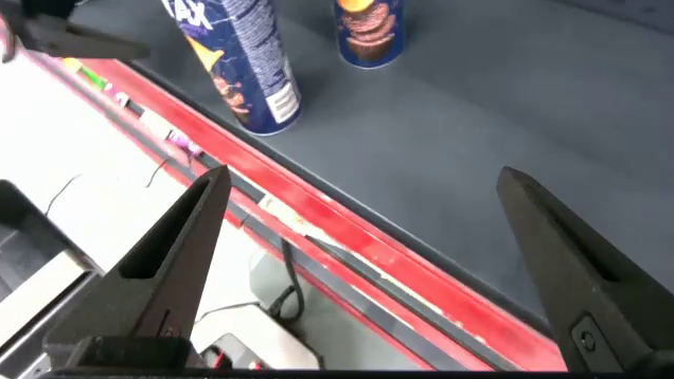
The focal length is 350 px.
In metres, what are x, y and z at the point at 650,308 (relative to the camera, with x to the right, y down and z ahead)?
(0.063, 0.024, 0.070)

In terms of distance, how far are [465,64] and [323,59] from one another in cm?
12.9

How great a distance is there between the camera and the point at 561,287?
0.089m

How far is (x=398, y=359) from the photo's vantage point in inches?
39.46

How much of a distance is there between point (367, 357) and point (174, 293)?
1.055m

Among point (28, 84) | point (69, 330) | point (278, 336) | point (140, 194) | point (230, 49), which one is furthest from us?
point (28, 84)

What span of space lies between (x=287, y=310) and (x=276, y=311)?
0.040 metres

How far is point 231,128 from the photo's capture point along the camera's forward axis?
0.318 metres

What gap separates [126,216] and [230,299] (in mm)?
570

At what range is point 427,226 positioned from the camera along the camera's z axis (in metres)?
0.244

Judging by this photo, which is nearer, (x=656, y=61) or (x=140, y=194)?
(x=656, y=61)

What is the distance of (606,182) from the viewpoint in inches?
9.58

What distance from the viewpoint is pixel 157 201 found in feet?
4.441

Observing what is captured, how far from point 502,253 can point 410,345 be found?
0.810 m

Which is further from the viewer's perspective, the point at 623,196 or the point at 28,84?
the point at 28,84

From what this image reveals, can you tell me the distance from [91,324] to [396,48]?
12.01 inches

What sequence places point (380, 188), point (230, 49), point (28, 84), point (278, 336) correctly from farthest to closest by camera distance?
point (28, 84), point (278, 336), point (380, 188), point (230, 49)

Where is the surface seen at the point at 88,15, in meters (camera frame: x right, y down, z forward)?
(-0.306, -0.215, 0.424)

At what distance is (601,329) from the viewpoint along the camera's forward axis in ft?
0.243

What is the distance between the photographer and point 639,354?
65 mm

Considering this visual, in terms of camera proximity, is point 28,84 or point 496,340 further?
point 28,84

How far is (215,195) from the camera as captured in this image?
110mm

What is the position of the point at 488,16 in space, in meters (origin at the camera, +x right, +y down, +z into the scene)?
(0.143, -0.165, 0.329)
